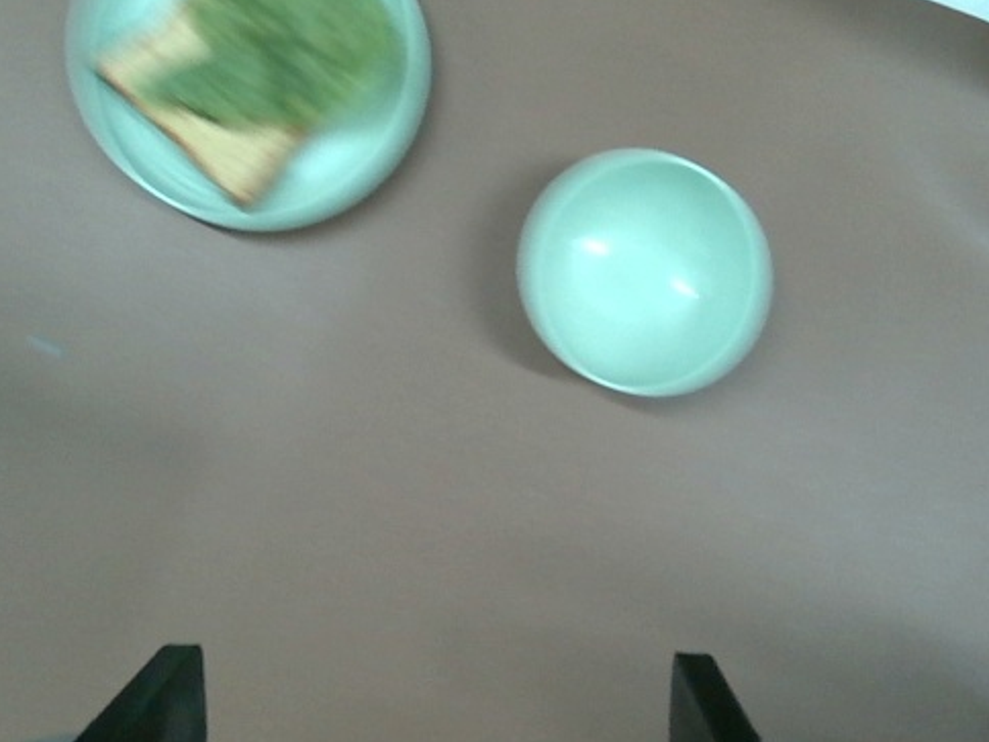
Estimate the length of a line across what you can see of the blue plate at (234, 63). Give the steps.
Physical size: about 21.8 cm
Opposite edges: (68, 63), (430, 63)
Apparent size = 430 - 68 = 362 px
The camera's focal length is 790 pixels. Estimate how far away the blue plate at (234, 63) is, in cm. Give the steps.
Distance from the camera = focal length * physical size / apparent size = 790 * 21.8 / 362 = 47.6 cm
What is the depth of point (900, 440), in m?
0.502
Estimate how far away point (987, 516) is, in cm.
50.5
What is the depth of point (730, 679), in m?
0.496
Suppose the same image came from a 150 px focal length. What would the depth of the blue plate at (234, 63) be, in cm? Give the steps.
Distance from the camera = focal length * physical size / apparent size = 150 * 21.8 / 362 = 9.0 cm
